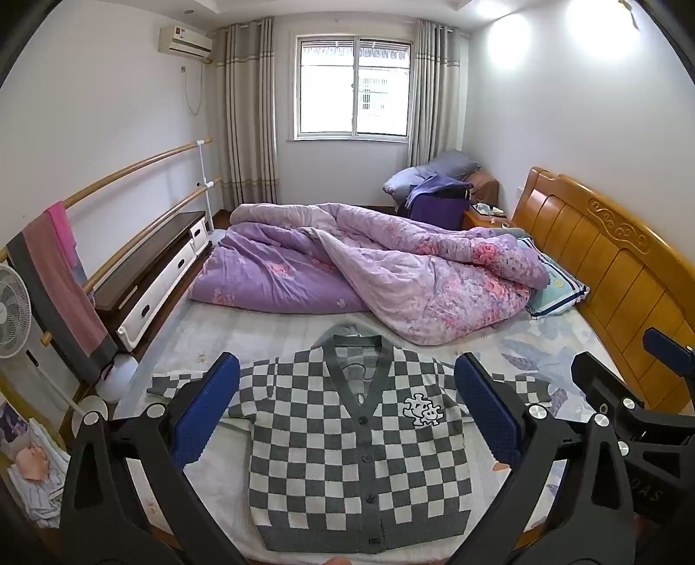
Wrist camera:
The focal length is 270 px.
[INFO] 3D distance between the checkered cardigan at (356, 439) and the bed at (243, 330): 61.4 cm
[INFO] the rumpled purple floral quilt at (369, 265) observed depth: 107.9 cm
[INFO] range to the striped pillow at (555, 286): 107.9 cm
[INFO] the checkered cardigan at (356, 439) z-depth: 59.7 cm
[INFO] the bed at (243, 330)/the spot at pixel (150, 225) farther from lens: the spot at pixel (150, 225)
